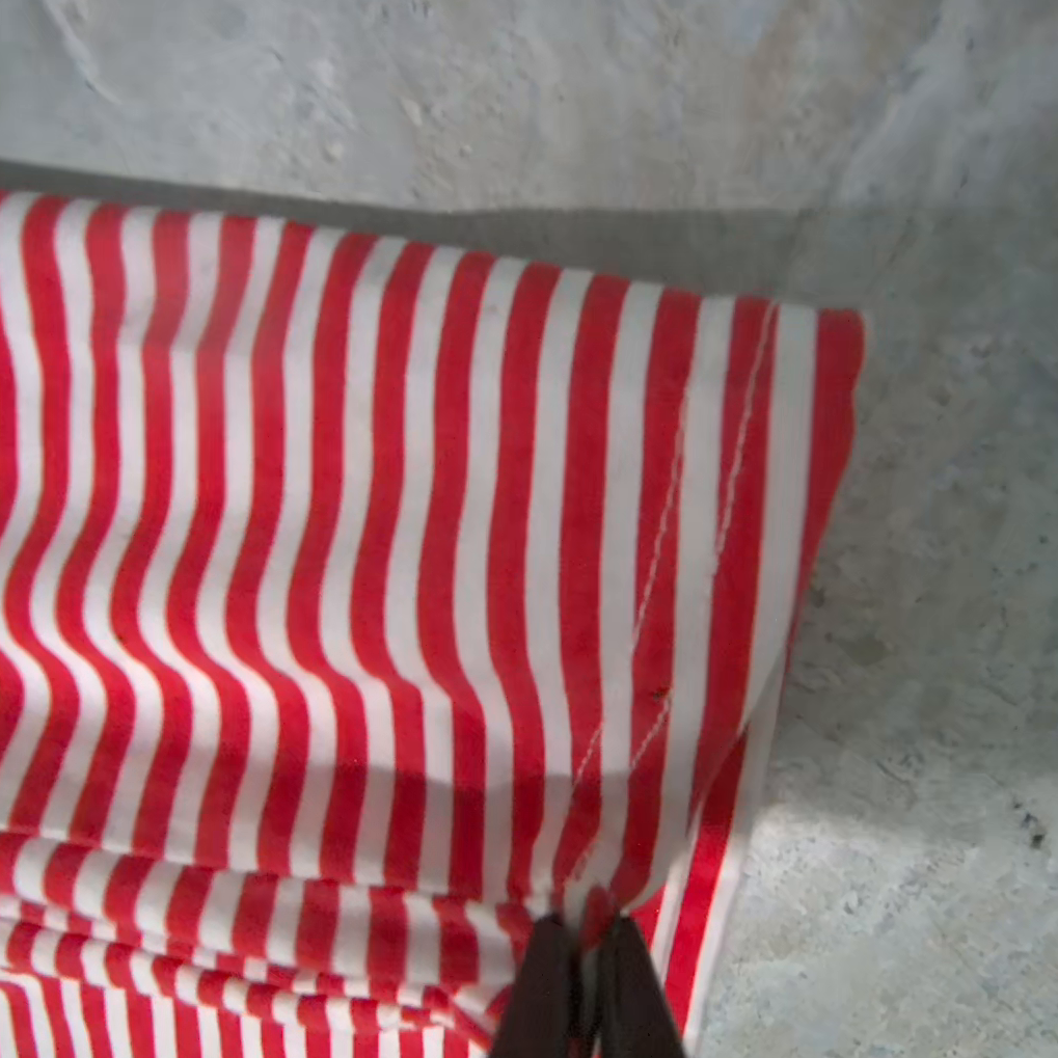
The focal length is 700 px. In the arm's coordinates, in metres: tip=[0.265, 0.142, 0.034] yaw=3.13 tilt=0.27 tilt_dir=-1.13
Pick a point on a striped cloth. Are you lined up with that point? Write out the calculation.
Striped cloth: at (175, 601)
Where the gripper would land: (587, 858)
Offset right in the image: about -0.063 m
Offset up in the image: about 0.040 m
Image right, in the arm's axes = (cos(yaw), sin(yaw)) = (cos(3.13), sin(3.13)) = (-1.000, 0.012)
Image up, in the arm's axes = (-sin(yaw), cos(yaw)) = (-0.012, -1.000)
Move = offset right * image right + offset up * image up = -0.063 * (-1.000, 0.012) + 0.040 * (-0.012, -1.000) = (0.063, -0.041) m
New position = tip + move = (0.265, 0.142) + (0.063, -0.041) = (0.328, 0.101) m
Distance to move = sqrt(0.063^2 + (-0.041)^2) = 0.075 m
Lined up (within 0.02 m)? 0.075 >= 0.02, so no
